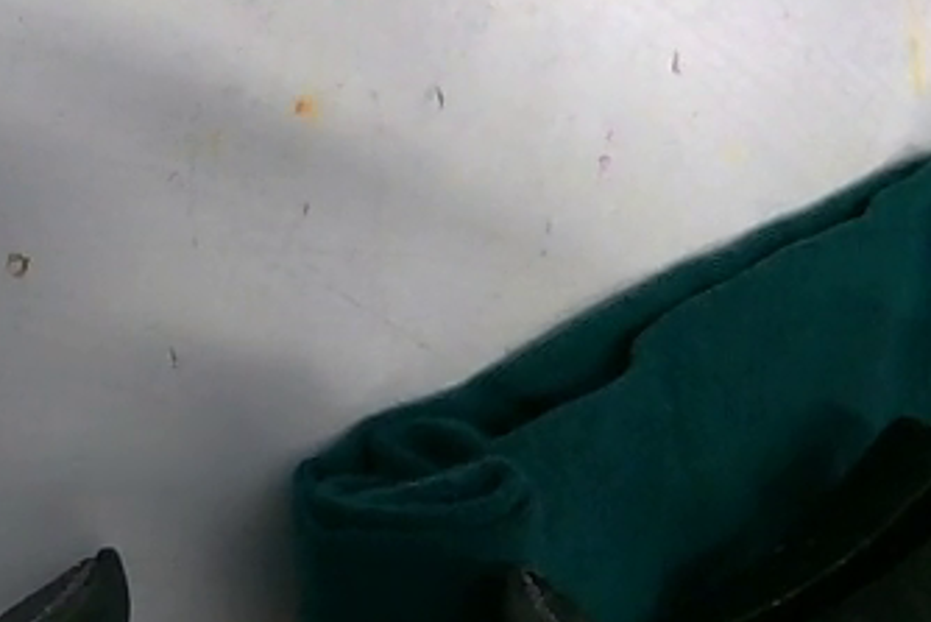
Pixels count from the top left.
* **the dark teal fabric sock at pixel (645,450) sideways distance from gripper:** Right by 2.3 inches.
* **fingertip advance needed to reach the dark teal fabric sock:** 1.8 inches.
